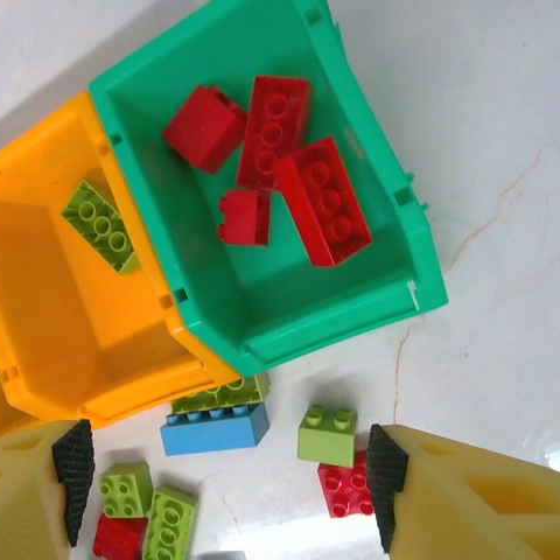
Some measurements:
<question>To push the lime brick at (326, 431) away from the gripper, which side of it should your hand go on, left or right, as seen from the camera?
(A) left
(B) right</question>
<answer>(A)</answer>
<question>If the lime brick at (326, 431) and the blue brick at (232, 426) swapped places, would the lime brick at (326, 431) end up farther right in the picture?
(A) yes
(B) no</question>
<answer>(B)</answer>
